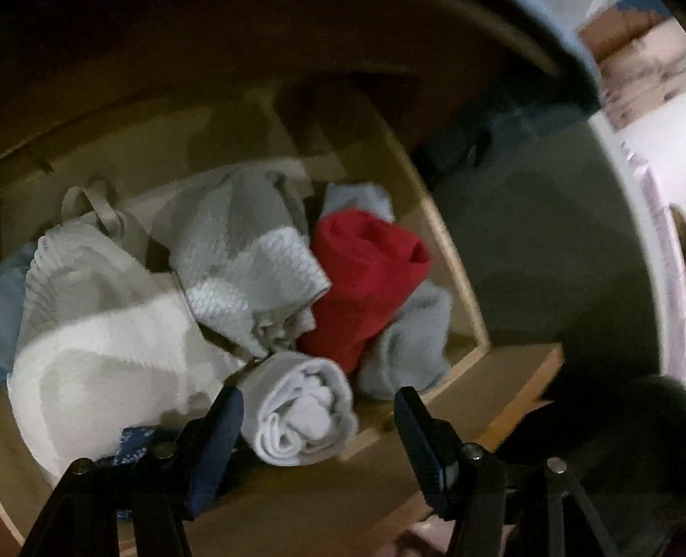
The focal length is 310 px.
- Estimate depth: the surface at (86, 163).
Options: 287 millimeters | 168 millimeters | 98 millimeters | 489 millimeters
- 168 millimeters
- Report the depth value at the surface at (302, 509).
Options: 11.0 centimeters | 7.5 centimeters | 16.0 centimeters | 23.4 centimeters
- 11.0 centimeters
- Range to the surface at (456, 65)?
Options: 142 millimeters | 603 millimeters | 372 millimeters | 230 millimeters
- 142 millimeters
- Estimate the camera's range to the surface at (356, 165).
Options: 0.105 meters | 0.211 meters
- 0.211 meters
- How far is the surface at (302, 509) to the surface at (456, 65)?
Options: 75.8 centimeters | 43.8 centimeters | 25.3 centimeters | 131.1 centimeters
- 25.3 centimeters
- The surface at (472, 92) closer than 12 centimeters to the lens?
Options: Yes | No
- No
